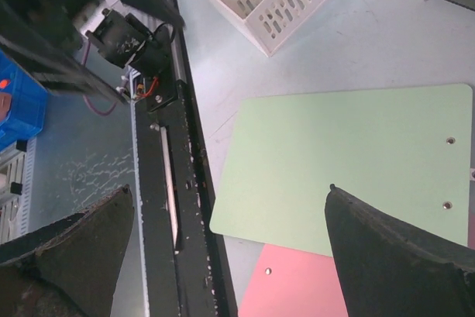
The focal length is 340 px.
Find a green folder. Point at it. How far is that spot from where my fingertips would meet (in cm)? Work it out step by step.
Where the fingertips would meet: at (228, 195), depth ≈ 14.9 cm
Green folder: at (378, 142), depth ≈ 40.5 cm
Ahead = object depth - fingertip depth = 40.5 - 14.9 = 25.6 cm
Right of the fingertips ≈ 17.9 cm
Down from the fingertips ≈ -3.5 cm
Total distance = √(ahead² + right² + down²) = √(25.6² + 17.9² + (-3.5)²) = 31.4 cm
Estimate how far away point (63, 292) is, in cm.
8.7
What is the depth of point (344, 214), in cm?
12.4
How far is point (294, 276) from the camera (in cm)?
40.3
